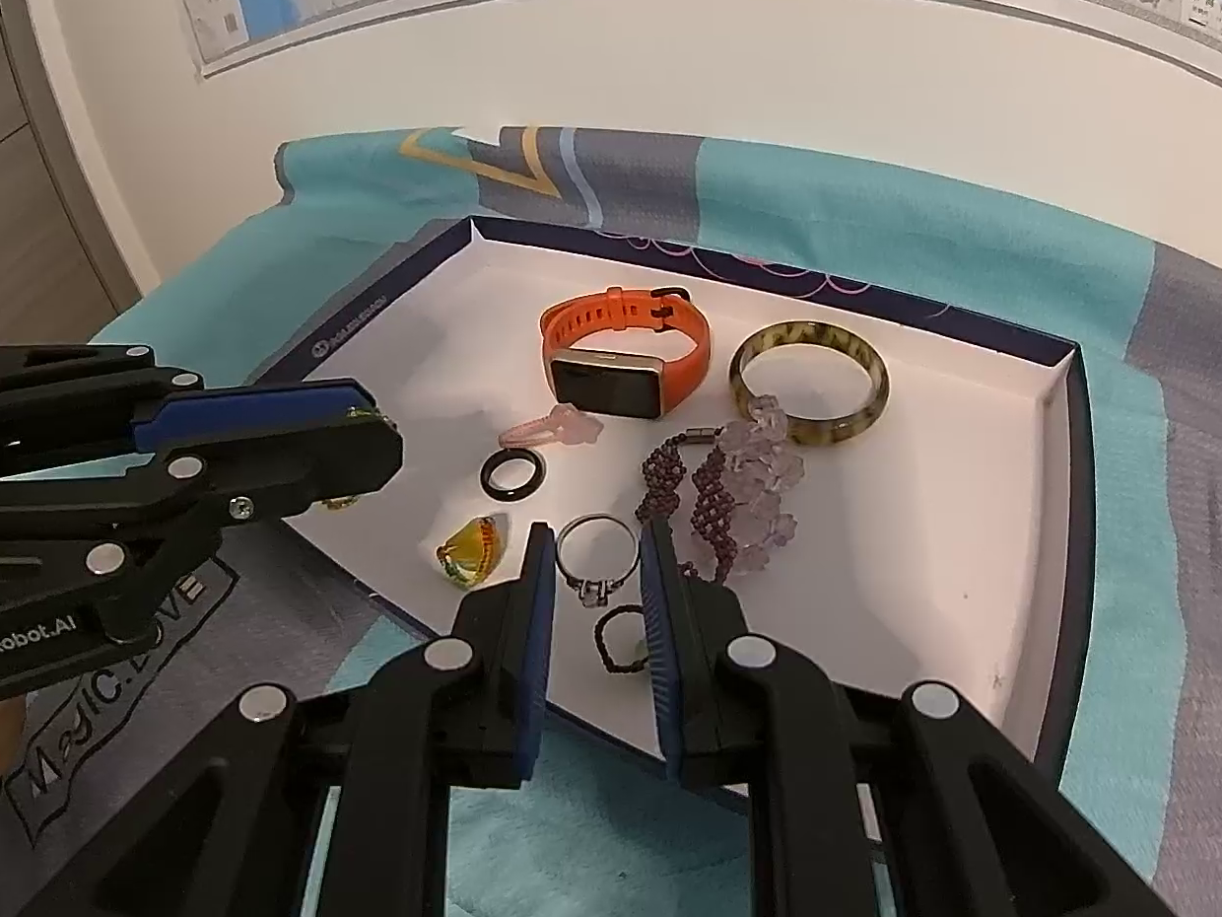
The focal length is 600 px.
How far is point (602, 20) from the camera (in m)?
0.302
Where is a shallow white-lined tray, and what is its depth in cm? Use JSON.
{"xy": [926, 556], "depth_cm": 16.2}
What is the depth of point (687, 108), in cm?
31.5
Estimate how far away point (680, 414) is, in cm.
22.1
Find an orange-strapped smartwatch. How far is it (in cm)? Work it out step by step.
Location: (647, 387)
Edges: (543, 351), (709, 354)
Size in pixels = sqrt((709 - 543)**2 + (354 - 351)**2) = 166 px
Actual size ~ 6.1 cm
Depth = focal length * actual size / size in pixels = 600 * 6.1 / 166 = 22.0 cm
